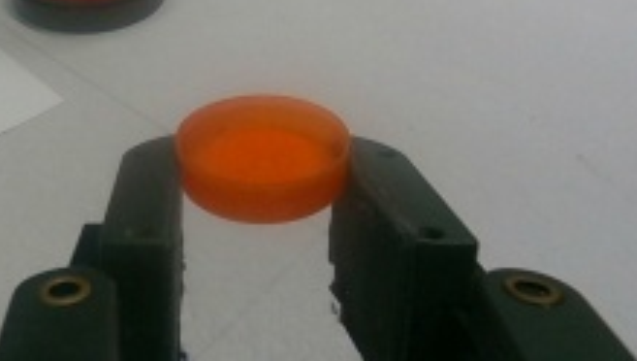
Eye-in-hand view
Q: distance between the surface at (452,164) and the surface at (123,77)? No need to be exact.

12 cm

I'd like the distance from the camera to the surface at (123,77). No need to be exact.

23 cm

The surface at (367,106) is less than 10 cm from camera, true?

no

